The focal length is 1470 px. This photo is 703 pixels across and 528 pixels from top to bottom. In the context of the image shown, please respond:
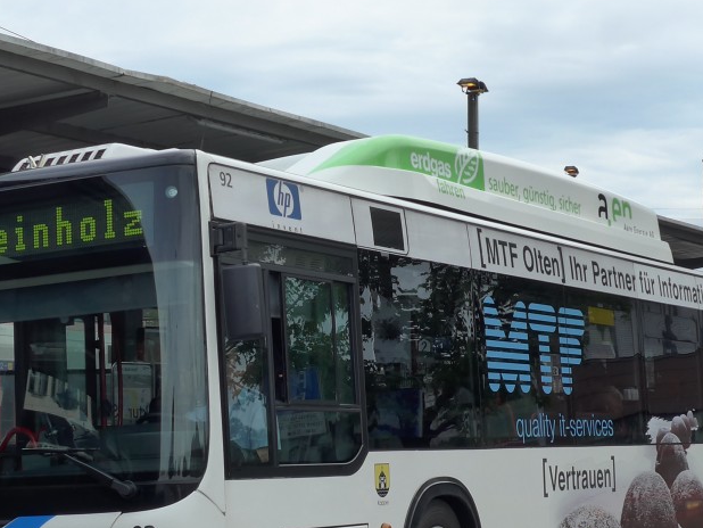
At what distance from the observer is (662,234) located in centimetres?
1650

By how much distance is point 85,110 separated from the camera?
40.5 ft

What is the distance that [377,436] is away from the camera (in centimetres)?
907

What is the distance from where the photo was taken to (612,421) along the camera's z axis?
12.1 meters

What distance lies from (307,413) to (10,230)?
200 centimetres

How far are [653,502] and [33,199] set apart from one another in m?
6.61

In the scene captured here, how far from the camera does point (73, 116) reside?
12442mm

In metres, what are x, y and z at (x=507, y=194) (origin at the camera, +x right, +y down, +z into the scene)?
(1.24, -0.55, 11.75)

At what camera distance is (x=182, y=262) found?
7.89 meters

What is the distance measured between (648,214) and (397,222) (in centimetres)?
501

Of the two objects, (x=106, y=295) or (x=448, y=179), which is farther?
(x=448, y=179)

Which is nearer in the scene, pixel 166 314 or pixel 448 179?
pixel 166 314

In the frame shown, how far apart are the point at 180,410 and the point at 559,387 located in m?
4.39

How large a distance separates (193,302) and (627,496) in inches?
223

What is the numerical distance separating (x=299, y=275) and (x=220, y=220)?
819mm

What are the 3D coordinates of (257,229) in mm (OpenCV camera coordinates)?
(-531, -195, 8359)

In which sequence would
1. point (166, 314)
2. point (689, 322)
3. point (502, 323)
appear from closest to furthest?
point (166, 314), point (502, 323), point (689, 322)

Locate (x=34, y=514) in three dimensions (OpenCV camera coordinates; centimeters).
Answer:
(-171, 135, 788)

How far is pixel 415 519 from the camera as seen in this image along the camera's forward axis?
30.5 ft

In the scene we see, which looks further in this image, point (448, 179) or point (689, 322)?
point (689, 322)

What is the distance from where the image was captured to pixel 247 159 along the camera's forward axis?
1571 cm

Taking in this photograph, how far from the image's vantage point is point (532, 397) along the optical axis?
10.9m

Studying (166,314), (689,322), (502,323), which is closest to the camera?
(166,314)
